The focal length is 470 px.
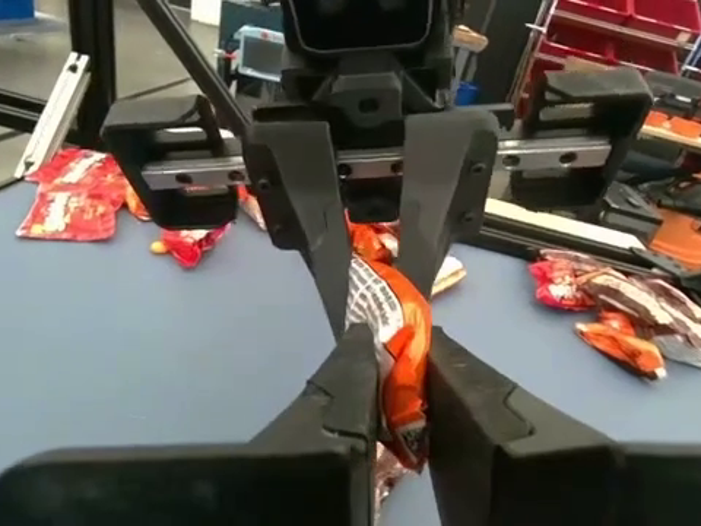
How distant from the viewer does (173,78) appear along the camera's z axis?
3.630m

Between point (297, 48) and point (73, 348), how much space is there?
0.806 ft

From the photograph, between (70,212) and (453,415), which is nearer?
(453,415)

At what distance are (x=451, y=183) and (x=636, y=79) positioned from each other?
70mm

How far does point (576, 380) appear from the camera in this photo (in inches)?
14.98

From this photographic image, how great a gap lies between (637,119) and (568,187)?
0.037 m

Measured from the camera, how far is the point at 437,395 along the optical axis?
0.271 ft

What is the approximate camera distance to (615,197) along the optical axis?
6.836ft

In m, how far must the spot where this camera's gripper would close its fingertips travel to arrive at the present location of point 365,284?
0.018

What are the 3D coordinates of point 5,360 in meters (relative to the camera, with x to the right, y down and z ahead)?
(-0.207, 0.058, 0.282)

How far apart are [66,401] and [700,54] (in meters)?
4.953

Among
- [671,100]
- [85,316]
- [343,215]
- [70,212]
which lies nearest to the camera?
[343,215]

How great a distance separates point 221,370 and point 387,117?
0.214 m

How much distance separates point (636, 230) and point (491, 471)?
7.461 ft

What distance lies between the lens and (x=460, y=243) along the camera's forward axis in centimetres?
55.3

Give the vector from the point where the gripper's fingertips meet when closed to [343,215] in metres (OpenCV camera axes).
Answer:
(-0.013, -0.034, 0.037)

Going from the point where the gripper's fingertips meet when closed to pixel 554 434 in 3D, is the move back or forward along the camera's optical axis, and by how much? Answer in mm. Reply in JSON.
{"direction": "back", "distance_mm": 48}

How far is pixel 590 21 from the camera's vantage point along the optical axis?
368.9 cm

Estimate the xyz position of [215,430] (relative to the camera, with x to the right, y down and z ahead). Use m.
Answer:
(-0.078, 0.096, 0.271)

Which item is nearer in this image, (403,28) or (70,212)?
(403,28)

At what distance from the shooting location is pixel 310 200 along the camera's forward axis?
14.8 cm

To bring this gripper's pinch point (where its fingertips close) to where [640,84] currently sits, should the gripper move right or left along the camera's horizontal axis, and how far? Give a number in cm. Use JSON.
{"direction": "right", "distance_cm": 8.1}

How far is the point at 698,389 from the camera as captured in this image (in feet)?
1.326

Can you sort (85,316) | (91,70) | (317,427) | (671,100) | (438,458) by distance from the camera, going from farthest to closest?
(671,100)
(91,70)
(85,316)
(438,458)
(317,427)

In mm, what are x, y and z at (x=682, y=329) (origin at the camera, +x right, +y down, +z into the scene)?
(305, 61, 427)

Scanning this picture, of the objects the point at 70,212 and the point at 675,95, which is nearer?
the point at 70,212

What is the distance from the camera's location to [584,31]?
3.751 m
